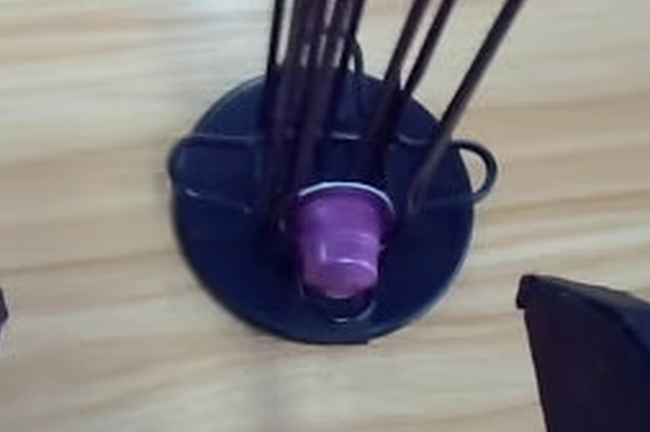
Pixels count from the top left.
What's the depth of the purple capsule in this frame? In centimeters, please.
It's roughly 23.6 centimeters from the lens.
I need the width of the purple capsule. In centimeters, please.
Something like 2.7 centimeters.
